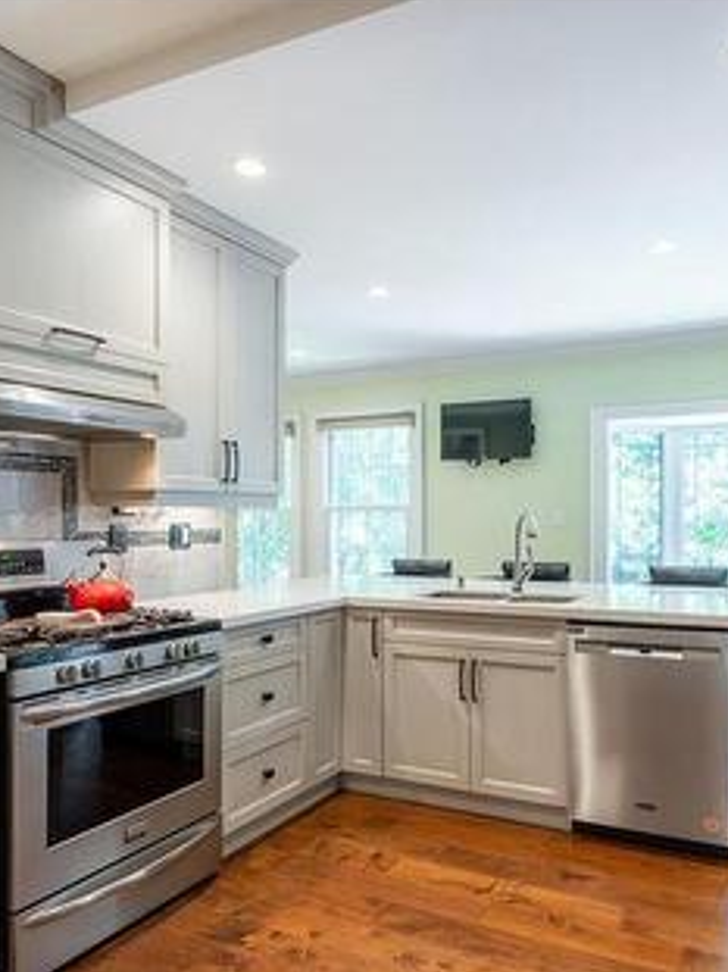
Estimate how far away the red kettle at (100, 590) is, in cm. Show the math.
Endpoints: (66, 593), (134, 593)
Physical size ≈ 22.2 cm
Apparent size = 134 − 66 = 68 px
Focal length ≈ 730 px
Depth = focal length × physical size ÷ apparent size = 730 × 22.2 ÷ 68 = 238.3 cm
